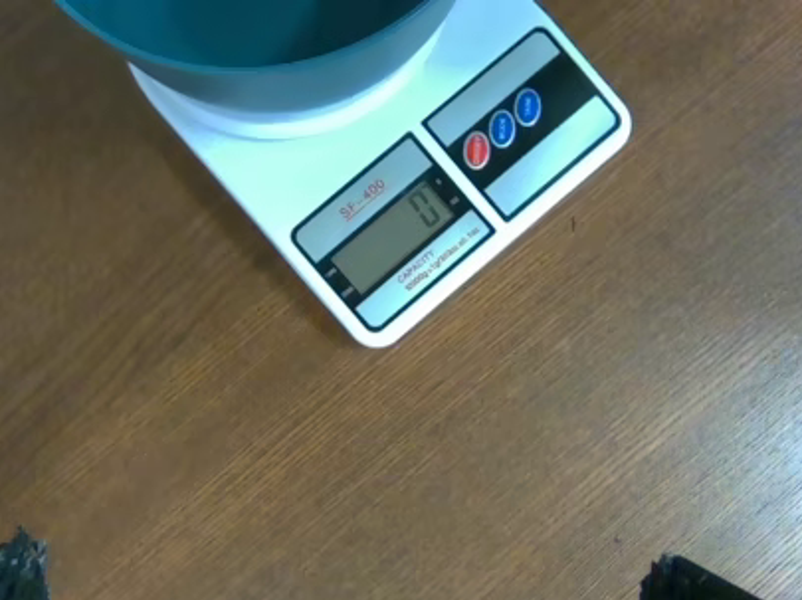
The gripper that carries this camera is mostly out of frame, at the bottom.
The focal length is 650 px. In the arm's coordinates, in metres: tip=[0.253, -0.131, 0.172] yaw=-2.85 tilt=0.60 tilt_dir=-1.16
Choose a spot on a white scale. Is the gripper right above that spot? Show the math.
White scale: at (389, 185)
Spot straight below the gripper: (383, 497)
Error right in the image ≈ 0.002 m
Error up in the image ≈ 0.130 m
Image right, in the arm's axes = (cos(yaw), sin(yaw)) = (cos(-2.85), sin(-2.85)) = (-0.958, -0.287)
Image up, in the arm's axes = (-sin(yaw), cos(yaw)) = (0.287, -0.958)
Move = error right × image right + error up × image up = 0.002 × (-0.958, -0.287) + 0.130 × (0.287, -0.958) = (0.035, -0.125) m
Goal = tip + move = (0.253, -0.131) + (0.035, -0.125) = (0.288, -0.256) m
Length of the move = √(0.035² + (-0.125)²) = 0.130 m
Lined up (within 0.02 m)? 0.130 ≥ 0.02, so no
